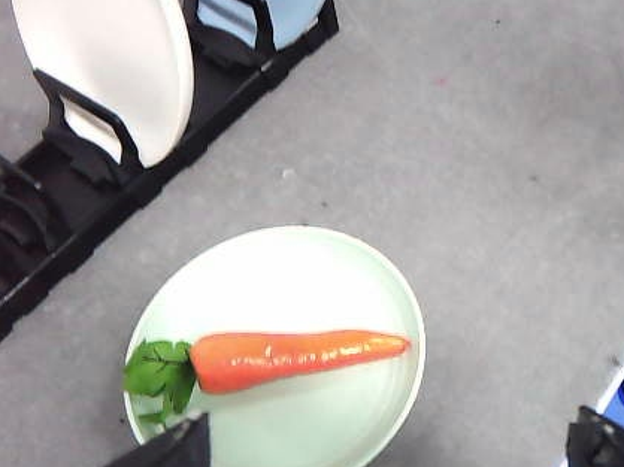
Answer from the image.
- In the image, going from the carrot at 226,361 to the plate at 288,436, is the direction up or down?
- down
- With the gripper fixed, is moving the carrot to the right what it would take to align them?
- yes
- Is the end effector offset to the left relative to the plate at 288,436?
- no
